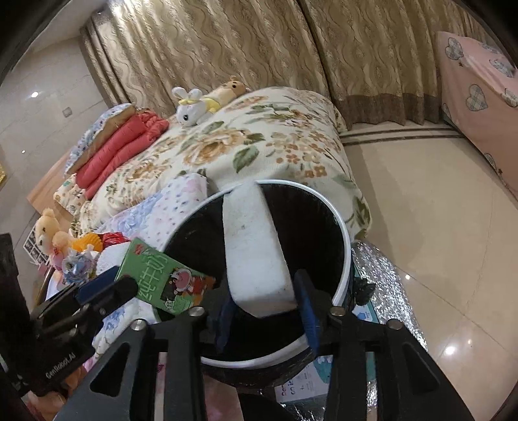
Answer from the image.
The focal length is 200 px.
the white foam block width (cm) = 3
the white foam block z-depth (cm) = 9
